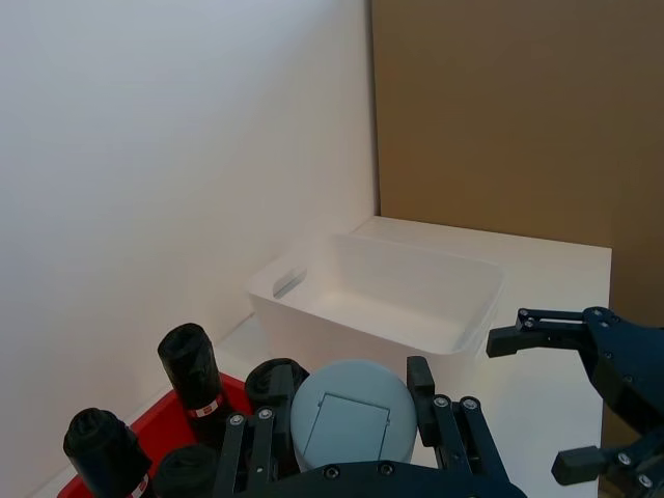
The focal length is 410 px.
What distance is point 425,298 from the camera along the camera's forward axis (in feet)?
1.975

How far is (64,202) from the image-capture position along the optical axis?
1.329 ft

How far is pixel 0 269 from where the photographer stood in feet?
1.204

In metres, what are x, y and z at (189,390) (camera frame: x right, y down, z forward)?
(-0.130, 0.132, 0.365)

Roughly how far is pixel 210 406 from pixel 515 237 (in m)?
0.698

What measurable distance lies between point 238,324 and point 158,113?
33.5cm

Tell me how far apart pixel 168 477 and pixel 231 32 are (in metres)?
0.527

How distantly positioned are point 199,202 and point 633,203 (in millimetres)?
735

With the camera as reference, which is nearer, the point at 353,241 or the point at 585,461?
the point at 585,461

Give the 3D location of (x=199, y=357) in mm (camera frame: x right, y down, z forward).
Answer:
(-118, 101, 360)

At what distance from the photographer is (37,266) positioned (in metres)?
0.392

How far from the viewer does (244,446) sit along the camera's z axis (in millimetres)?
150

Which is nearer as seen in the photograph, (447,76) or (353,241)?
(353,241)

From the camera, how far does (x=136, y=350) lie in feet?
1.638

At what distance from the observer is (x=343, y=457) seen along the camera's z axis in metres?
0.155

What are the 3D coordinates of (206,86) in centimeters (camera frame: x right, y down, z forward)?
(-16.6, -20.4, 53.2)

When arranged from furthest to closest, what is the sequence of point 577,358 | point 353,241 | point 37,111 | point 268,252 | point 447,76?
point 447,76, point 268,252, point 353,241, point 577,358, point 37,111

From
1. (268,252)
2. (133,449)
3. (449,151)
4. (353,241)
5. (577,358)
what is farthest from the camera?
(449,151)

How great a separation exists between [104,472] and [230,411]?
137mm

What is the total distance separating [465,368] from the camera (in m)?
0.423

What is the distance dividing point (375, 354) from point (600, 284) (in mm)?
460

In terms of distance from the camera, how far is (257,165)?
25.04 inches

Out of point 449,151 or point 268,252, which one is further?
point 449,151
